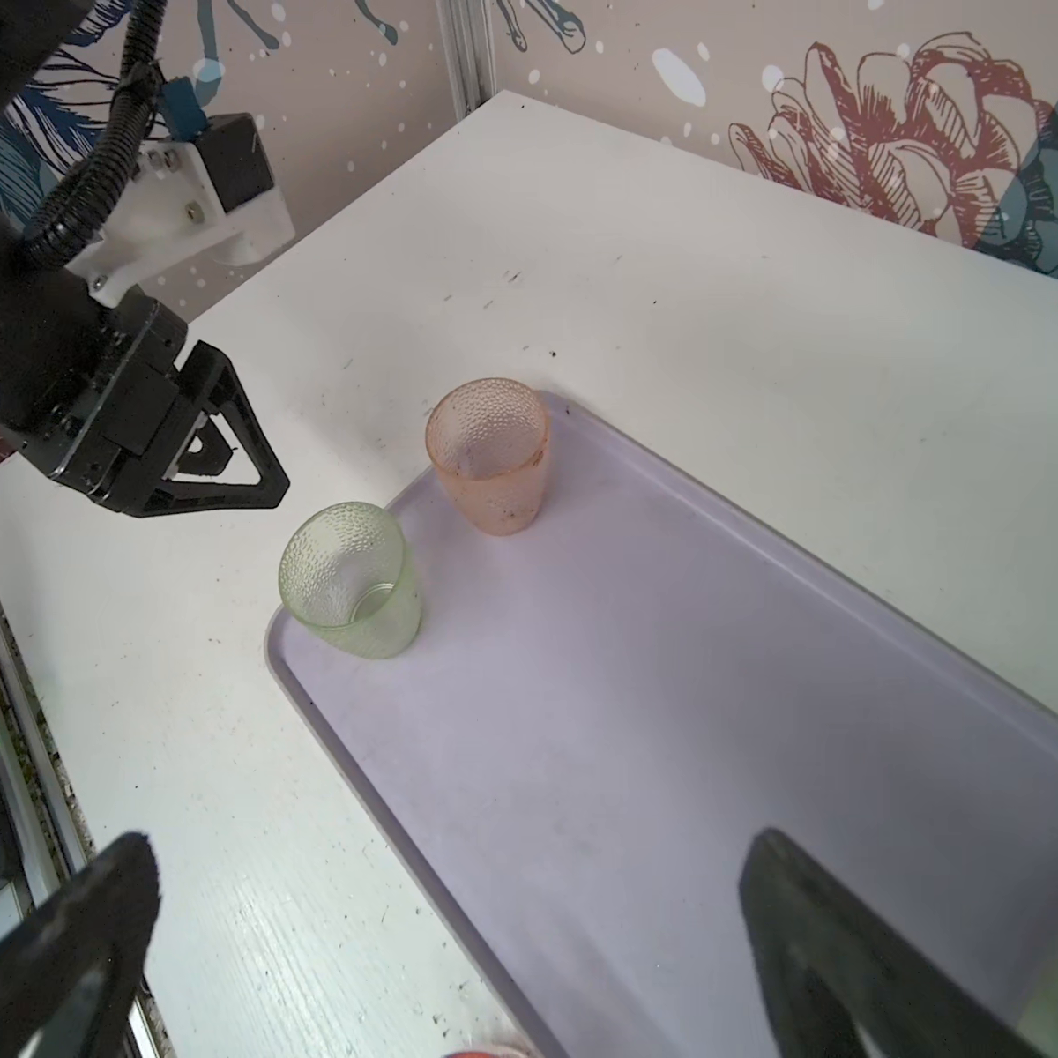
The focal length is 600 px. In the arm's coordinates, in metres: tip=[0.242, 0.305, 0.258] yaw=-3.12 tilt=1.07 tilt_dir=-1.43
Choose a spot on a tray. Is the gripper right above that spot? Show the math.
Tray: at (651, 689)
Going straight down, the gripper lands at: (552, 914)
Error right in the picture: about 0.065 m
Error up in the picture: about 0.100 m
Picture right, in the arm's axes = (cos(yaw), sin(yaw)) = (cos(-3.12), sin(-3.12)) = (-1.000, -0.022)
Picture up, in the arm's axes = (-sin(yaw), cos(yaw)) = (0.022, -1.000)
Move = error right * picture right + error up * picture up = 0.065 * (-1.000, -0.022) + 0.100 * (0.022, -1.000) = (-0.063, -0.101) m
Target = tip + move = (0.242, 0.305) + (-0.063, -0.101) = (0.179, 0.204) m
Length of the move = sqrt((-0.063)^2 + (-0.101)^2) = 0.119 m
Lined up (within 0.02 m)? 0.119 >= 0.02, so no
